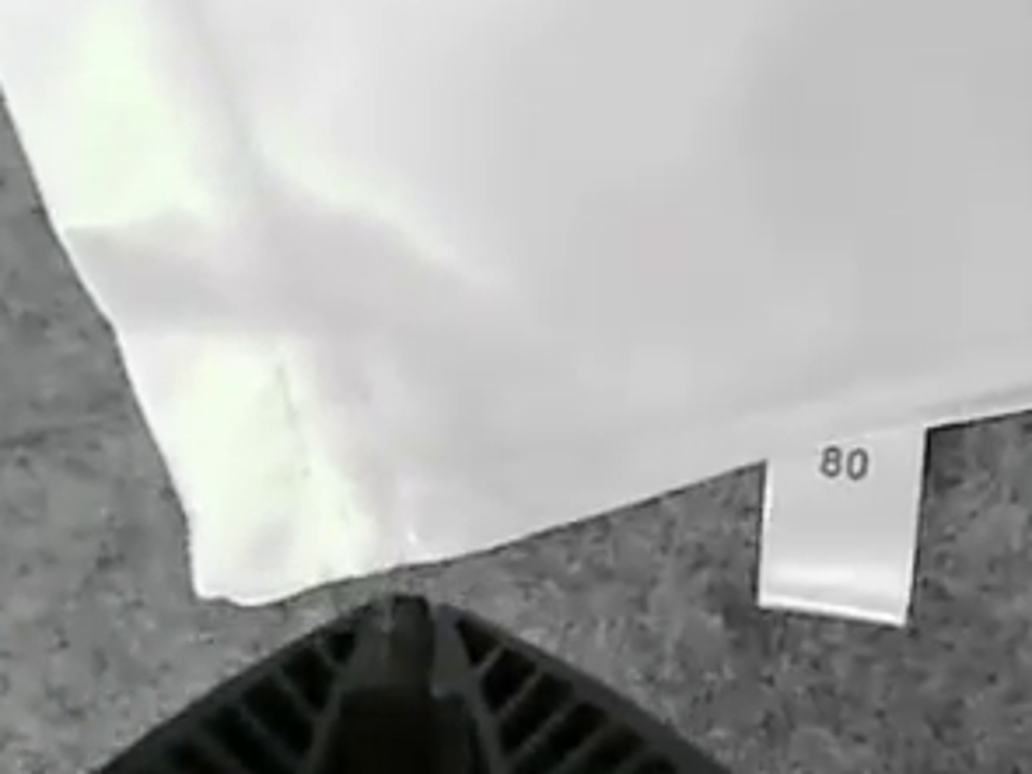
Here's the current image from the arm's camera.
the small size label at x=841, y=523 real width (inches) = 0.6
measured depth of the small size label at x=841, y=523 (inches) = 6.2
